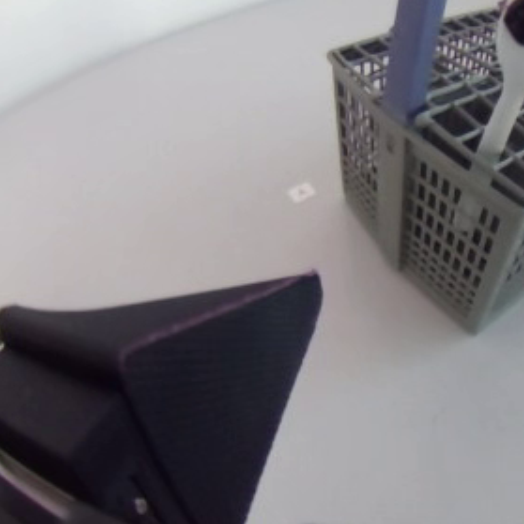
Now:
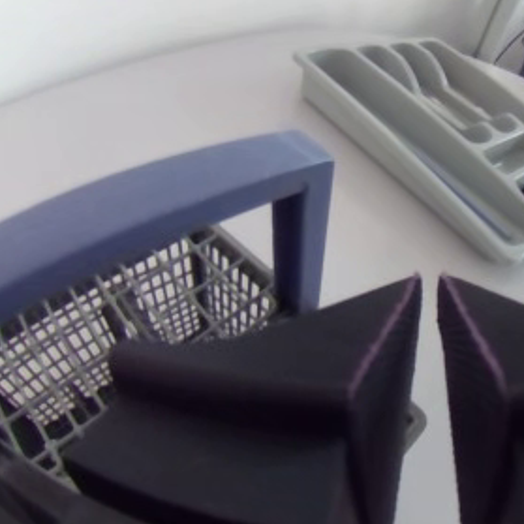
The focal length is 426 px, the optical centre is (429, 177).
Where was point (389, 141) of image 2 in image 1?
out of view
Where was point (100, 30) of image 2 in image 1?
out of view
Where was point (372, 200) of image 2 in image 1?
out of view
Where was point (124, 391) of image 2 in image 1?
on the gripper
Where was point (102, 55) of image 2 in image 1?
out of view
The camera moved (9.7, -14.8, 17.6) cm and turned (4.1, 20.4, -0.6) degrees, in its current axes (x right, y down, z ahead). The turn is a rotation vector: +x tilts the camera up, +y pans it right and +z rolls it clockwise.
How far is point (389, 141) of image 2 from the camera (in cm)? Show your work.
In image 1: out of view, so can't triangulate
Estimated depth: about 42.6 cm
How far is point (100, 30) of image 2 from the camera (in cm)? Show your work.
In image 1: out of view, so can't triangulate
Estimated depth: about 40.5 cm
